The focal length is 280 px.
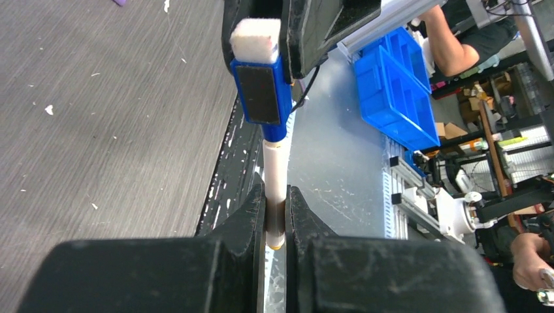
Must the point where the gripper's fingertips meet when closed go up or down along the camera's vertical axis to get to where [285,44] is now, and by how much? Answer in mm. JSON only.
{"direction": "up", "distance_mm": 47}

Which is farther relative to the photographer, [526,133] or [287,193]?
[526,133]

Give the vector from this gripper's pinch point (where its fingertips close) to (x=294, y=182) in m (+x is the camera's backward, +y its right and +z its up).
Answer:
(-0.350, 0.034, -0.025)

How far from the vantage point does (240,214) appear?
0.099 metres

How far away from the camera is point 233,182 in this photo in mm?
409

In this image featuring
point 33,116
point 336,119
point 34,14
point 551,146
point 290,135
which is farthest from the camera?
point 551,146

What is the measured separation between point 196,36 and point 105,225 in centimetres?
30.5

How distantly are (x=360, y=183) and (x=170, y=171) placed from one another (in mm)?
450

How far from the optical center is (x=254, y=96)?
0.083 m

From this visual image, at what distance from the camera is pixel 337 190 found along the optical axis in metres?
0.582

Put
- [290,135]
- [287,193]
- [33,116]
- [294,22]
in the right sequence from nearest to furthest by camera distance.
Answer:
[294,22] < [287,193] < [33,116] < [290,135]

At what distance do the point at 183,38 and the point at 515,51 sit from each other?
18.802ft

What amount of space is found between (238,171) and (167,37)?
217 mm

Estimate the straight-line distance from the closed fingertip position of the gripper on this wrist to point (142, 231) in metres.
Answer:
0.224

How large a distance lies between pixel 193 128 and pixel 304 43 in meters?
0.338

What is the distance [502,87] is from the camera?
578.1 centimetres

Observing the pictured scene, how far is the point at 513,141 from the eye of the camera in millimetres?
2543

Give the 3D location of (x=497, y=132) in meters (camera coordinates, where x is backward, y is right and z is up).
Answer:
(-2.573, 2.033, 0.236)

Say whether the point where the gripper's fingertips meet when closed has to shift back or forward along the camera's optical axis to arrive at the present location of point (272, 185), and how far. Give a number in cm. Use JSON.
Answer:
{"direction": "back", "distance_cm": 3.3}

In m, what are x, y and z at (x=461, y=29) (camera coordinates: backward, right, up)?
(-1.209, 0.800, 0.561)

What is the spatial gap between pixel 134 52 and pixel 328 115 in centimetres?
41.3

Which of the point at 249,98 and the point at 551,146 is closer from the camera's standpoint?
the point at 249,98

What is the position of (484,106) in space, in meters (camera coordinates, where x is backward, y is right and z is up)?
(-2.640, 1.962, 0.489)

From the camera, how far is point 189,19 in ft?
1.430

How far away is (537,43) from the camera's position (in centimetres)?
72.4

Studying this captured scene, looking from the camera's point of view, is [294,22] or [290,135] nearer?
[294,22]

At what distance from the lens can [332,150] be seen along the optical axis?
0.609 meters
